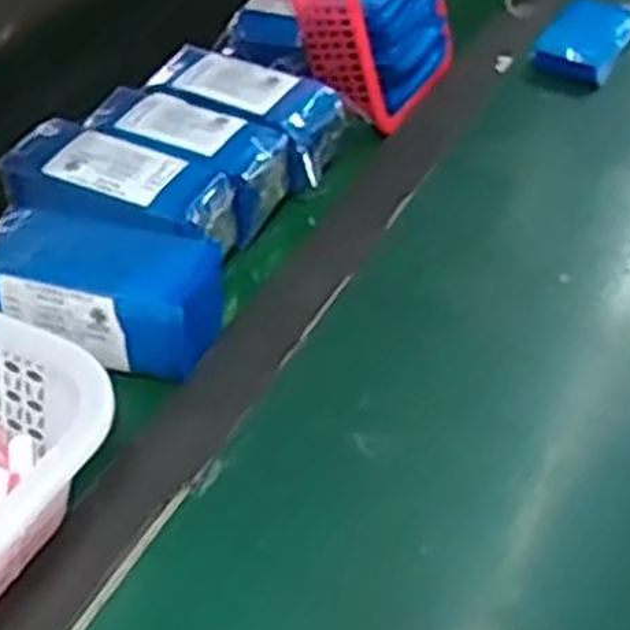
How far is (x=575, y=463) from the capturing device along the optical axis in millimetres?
519

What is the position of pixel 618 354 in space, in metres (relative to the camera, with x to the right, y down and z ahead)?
(0.183, 0.023, 0.582)

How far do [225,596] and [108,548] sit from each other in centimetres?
6.1

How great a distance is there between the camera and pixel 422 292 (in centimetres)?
62.3

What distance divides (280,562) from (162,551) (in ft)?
0.18

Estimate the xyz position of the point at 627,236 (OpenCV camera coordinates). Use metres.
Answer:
(0.221, -0.056, 0.685)

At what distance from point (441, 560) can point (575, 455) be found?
106 millimetres

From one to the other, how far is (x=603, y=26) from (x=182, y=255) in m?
0.55

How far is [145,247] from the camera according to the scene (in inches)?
21.95

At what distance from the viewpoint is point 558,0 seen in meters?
0.94

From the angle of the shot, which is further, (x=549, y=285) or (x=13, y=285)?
(x=549, y=285)

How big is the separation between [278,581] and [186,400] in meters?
0.12

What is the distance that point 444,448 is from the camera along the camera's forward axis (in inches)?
20.59

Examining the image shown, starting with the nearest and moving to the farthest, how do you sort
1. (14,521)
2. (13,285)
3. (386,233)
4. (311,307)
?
1. (14,521)
2. (13,285)
3. (311,307)
4. (386,233)

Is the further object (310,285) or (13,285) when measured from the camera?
(310,285)

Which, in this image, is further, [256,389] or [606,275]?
[606,275]

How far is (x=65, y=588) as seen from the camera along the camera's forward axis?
1.471ft

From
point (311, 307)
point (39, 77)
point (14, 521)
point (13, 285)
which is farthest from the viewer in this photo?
point (39, 77)

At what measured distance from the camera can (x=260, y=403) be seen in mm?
535

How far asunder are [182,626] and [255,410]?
13.1 centimetres

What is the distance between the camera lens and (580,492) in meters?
0.51

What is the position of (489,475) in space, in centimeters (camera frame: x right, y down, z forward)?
(9.2, 8.5, 51.0)

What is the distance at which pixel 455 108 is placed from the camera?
79.2cm
